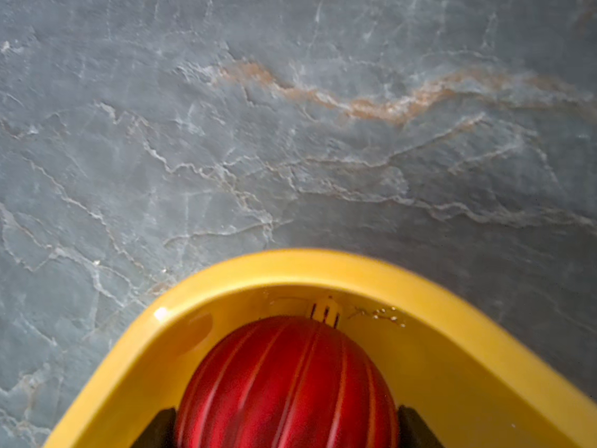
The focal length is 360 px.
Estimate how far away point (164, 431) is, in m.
0.078
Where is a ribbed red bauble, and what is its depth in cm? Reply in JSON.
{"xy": [287, 433], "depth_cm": 6.6}
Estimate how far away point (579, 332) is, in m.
0.105
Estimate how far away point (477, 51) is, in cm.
11.5
